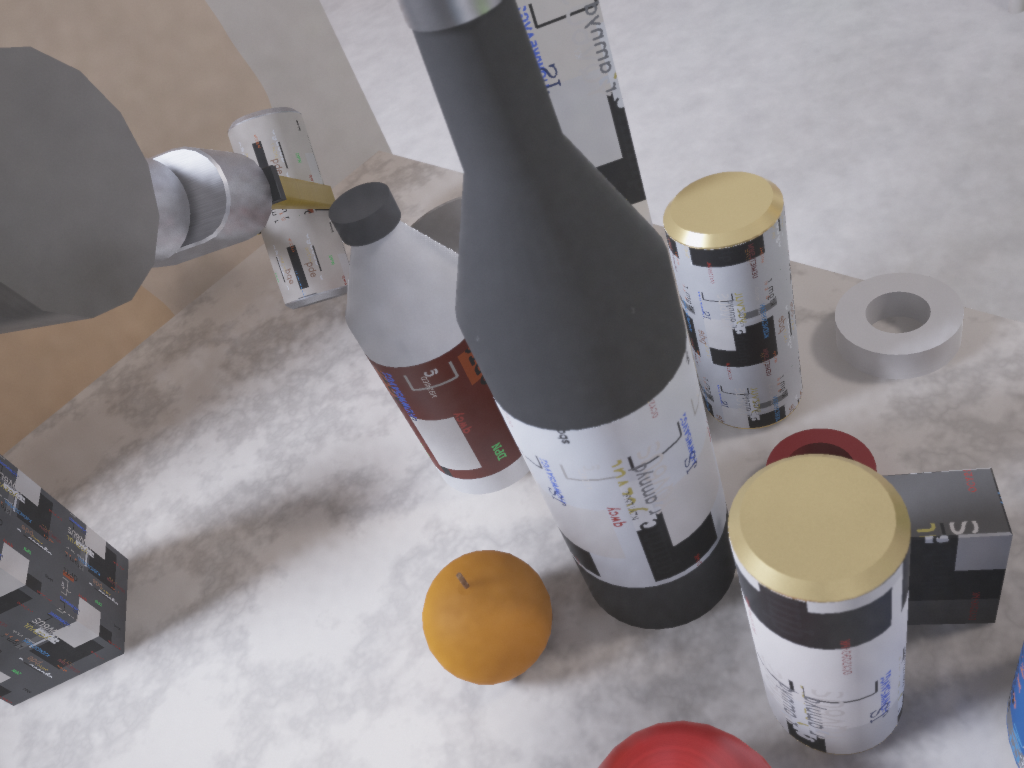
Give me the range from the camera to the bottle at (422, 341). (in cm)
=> 39.0 centimetres.
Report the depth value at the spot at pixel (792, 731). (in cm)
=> 33.0 centimetres.
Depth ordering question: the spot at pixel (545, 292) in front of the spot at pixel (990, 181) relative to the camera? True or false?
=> True.
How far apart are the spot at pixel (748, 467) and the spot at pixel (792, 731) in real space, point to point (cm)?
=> 14.0 centimetres.
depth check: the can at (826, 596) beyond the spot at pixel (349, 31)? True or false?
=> False.
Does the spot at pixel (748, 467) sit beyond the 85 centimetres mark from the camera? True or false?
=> False.
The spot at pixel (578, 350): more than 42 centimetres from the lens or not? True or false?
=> False.
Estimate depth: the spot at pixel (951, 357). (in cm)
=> 43.6 centimetres.
